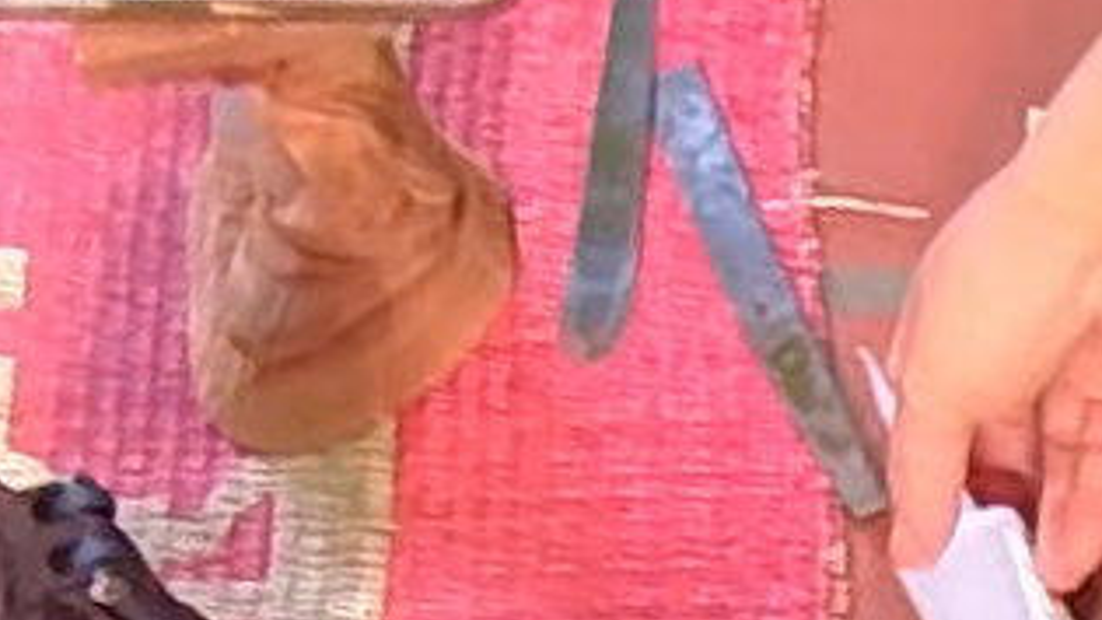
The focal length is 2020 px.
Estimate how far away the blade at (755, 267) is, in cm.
62.0
